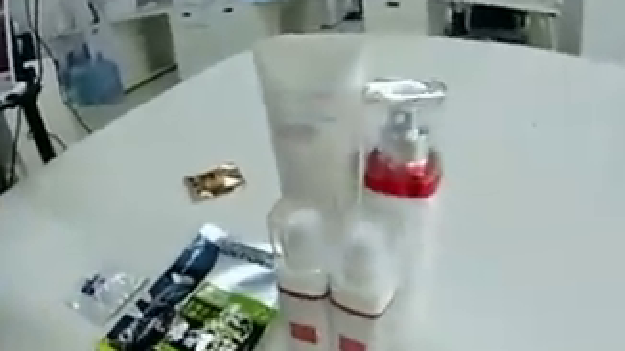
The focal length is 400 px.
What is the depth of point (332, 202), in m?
0.215
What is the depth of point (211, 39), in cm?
275.5
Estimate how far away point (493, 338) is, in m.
0.234
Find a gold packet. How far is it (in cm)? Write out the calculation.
Pixel: (223, 181)
Edge pixels: (188, 191), (240, 173)
Apparent span = √((240 - 188)² + (191 - 173)²) = 55 px
Real span ≈ 6.5 cm
Distance = focal length · real span / apparent span = 400 · 6.5 / 55 = 47.3 cm
